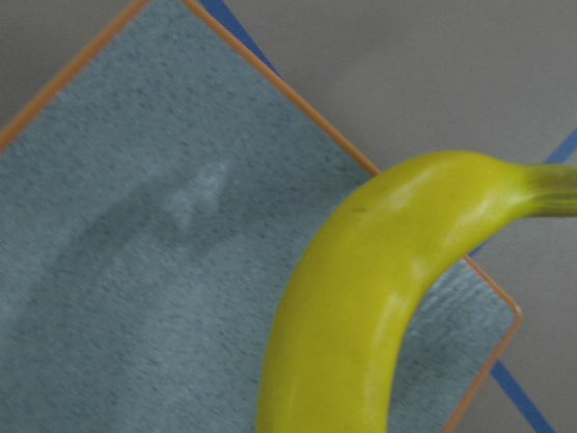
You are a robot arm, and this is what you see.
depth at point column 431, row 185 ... 16.2 cm.
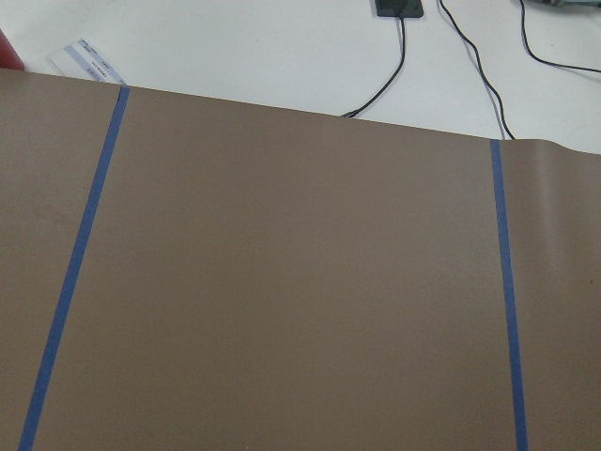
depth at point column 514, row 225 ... 44.9 cm.
